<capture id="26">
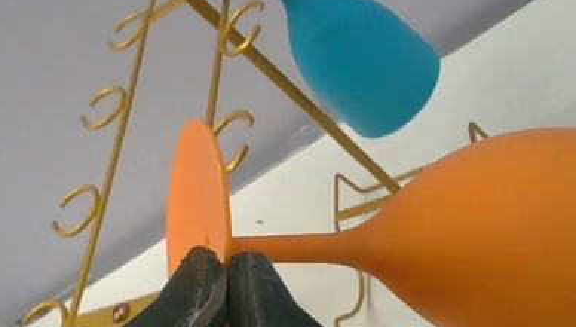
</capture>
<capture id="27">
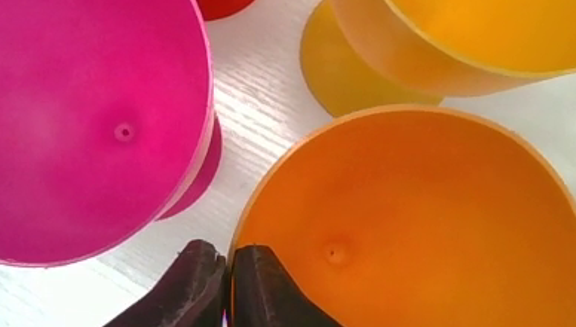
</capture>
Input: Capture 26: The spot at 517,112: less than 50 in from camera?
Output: yes
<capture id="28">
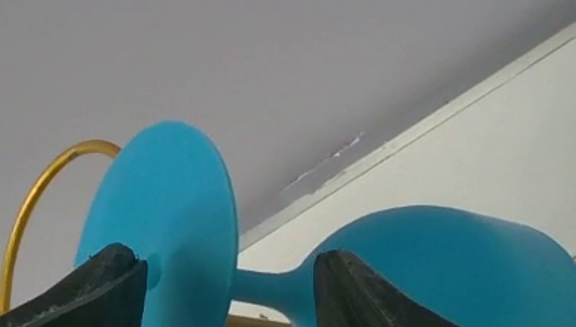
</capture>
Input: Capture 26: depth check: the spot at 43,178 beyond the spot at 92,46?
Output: yes
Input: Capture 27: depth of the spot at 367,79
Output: 12.1 in
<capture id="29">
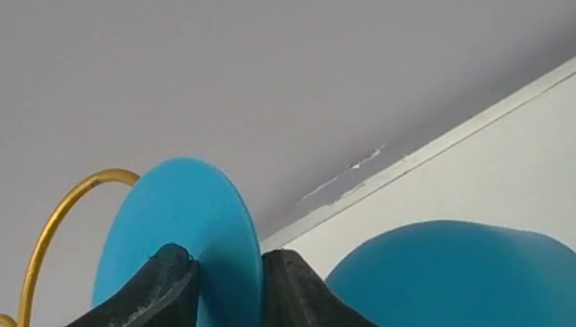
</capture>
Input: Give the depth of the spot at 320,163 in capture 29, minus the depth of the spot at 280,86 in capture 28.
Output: 3.2 in
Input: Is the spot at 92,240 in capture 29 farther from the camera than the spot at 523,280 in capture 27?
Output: yes
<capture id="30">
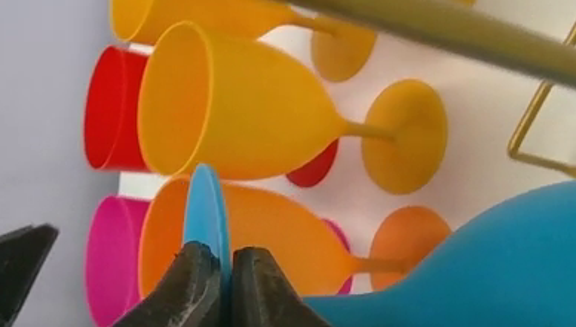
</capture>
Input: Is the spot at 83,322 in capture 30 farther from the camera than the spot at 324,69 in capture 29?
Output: yes
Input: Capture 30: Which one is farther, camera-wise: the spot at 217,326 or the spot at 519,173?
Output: the spot at 519,173
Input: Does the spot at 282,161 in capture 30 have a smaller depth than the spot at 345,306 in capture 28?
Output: no
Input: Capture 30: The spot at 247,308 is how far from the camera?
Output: 4.0 in
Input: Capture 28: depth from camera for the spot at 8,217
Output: 21.0 in
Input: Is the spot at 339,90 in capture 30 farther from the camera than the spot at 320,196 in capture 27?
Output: yes
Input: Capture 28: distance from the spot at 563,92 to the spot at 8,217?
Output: 17.6 in
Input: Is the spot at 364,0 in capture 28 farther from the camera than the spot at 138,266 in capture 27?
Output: yes
